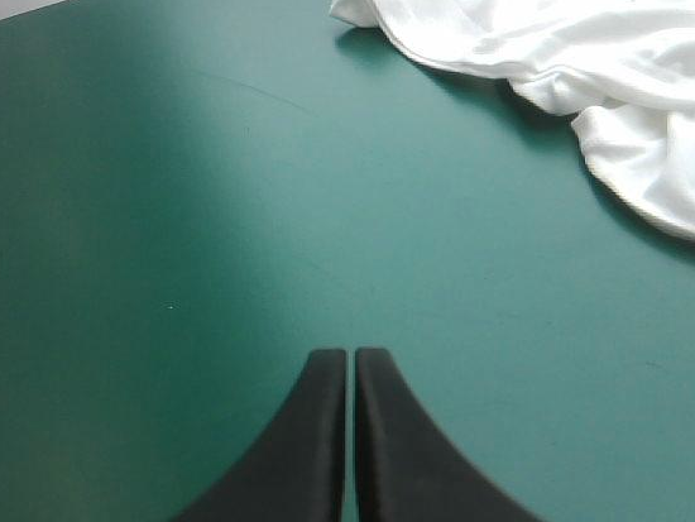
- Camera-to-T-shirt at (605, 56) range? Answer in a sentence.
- The distance from the camera to the T-shirt at (605, 56) is 13.1 inches.
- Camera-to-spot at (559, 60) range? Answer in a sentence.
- The distance from the camera to the spot at (559, 60) is 13.4 inches.
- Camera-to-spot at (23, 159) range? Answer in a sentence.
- The distance from the camera to the spot at (23, 159) is 16.0 inches.
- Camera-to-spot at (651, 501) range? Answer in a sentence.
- The distance from the camera to the spot at (651, 501) is 8.3 inches.
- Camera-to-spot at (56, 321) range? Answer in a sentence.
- The distance from the camera to the spot at (56, 321) is 12.1 inches.
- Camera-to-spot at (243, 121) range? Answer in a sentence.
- The distance from the camera to the spot at (243, 121) is 15.6 inches.
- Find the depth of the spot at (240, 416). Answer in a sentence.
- The distance between the lens and the spot at (240, 416) is 10.1 inches.
